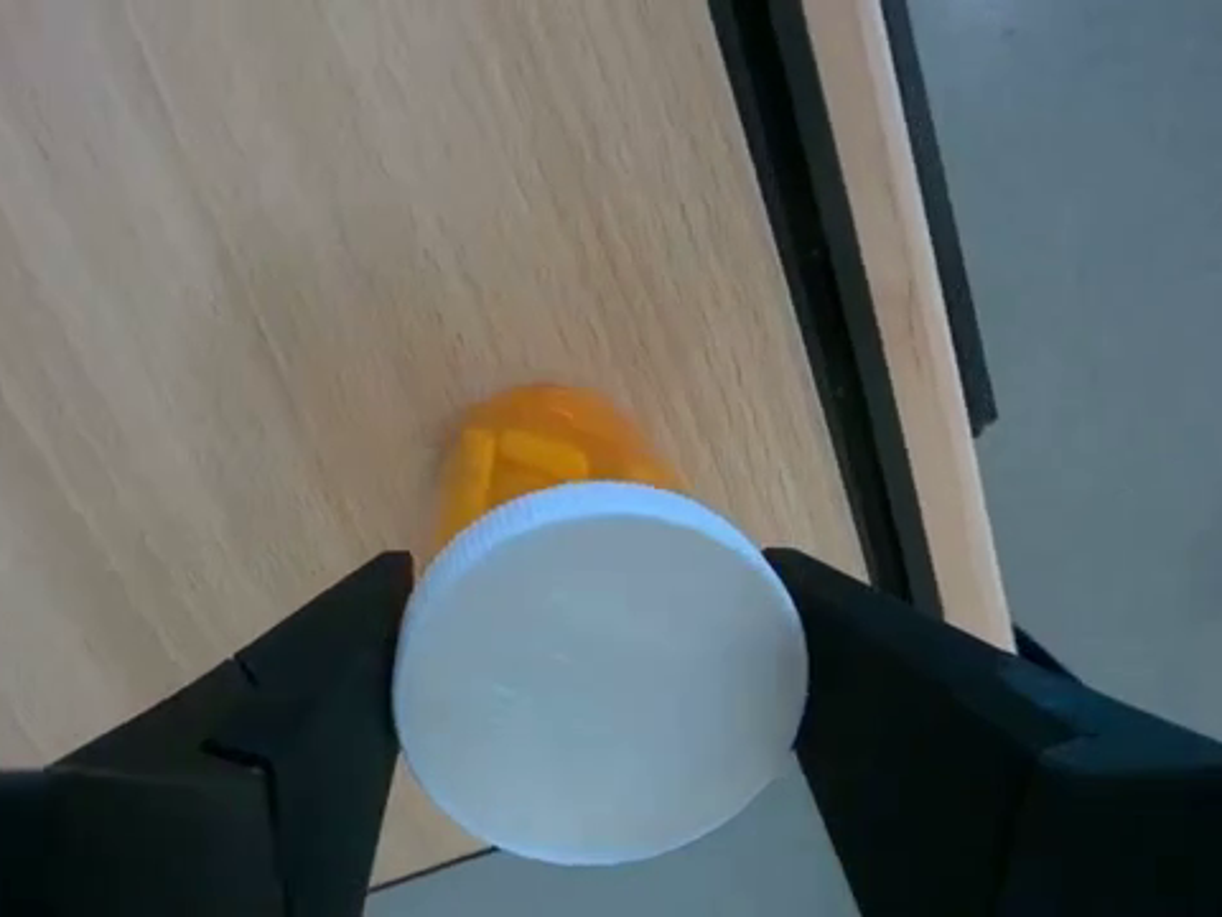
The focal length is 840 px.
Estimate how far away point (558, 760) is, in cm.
8.9
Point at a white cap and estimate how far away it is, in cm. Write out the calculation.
Position in the image: (602, 663)
Opposite edges: (395, 672), (805, 672)
Span in the image = 805 - 395 = 410 px
True span ~ 4.4 cm
Depth = focal length * true span / span in the image = 840 * 4.4 / 410 = 9.0 cm
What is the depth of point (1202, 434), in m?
1.068
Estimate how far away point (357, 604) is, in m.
0.089
